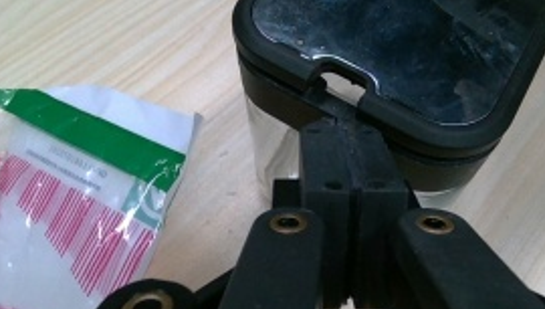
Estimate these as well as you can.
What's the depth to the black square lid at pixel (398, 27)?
4.3 in
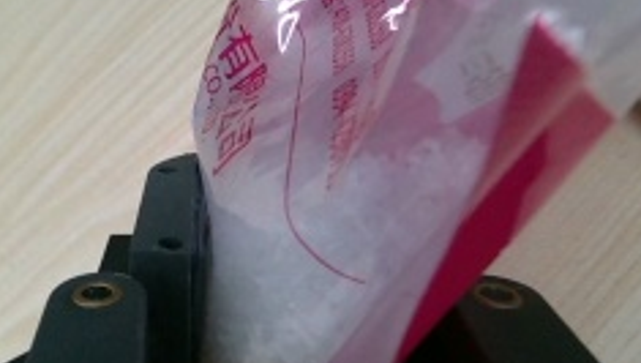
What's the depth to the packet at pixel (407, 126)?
2.7 in
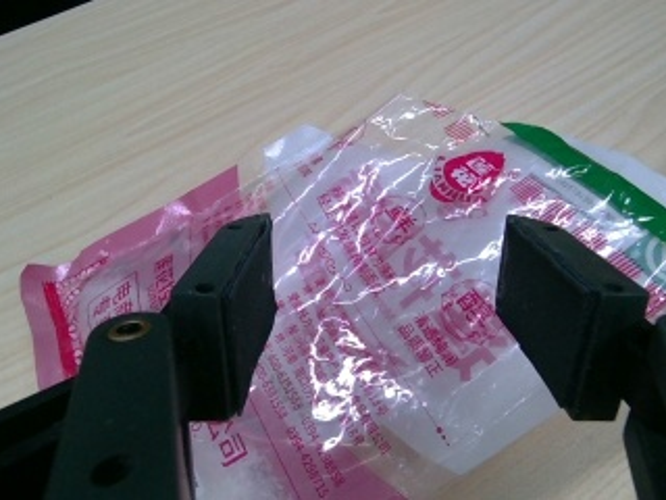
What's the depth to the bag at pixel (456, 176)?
6.4 in
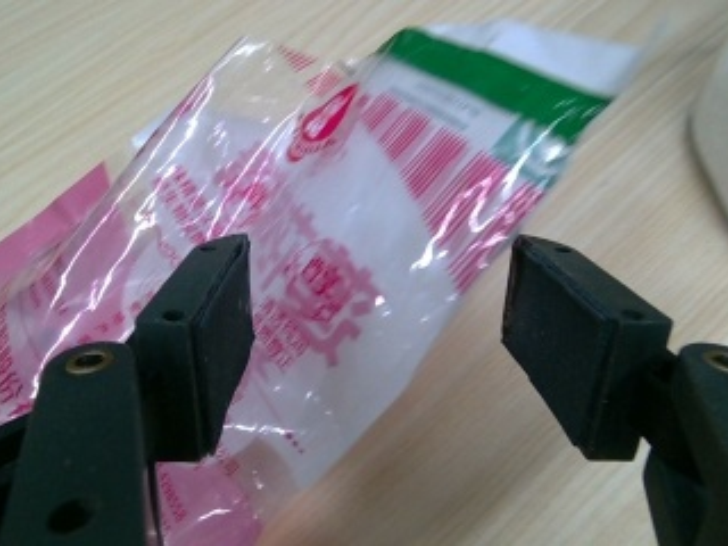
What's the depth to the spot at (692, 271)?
6.4 in
